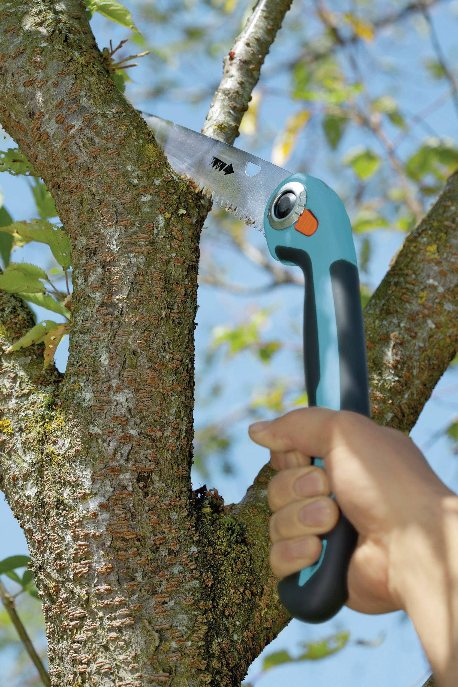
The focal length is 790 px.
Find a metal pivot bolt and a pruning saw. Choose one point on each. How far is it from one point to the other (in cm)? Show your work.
Metal pivot bolt: pixel (287, 205), depth ~ 41.3 cm
Pruning saw: pixel (325, 307), depth ~ 37.5 cm
Offset in the image plane ~ 5.7 cm
Depth offset = 41.3 - 37.5 = 3.8 cm
Total distance = sqrt(offset in the image plane**2 + depth offset**2) = sqrt(5.7**2 + 3.8**2) = 6.9 cm
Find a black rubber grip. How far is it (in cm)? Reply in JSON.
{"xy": [355, 400], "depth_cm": 35.2}
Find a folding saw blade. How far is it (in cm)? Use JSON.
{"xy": [220, 169], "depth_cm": 47.9}
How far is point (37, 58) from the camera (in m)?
0.44
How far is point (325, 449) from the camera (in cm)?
32.0
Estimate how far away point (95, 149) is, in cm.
42.5
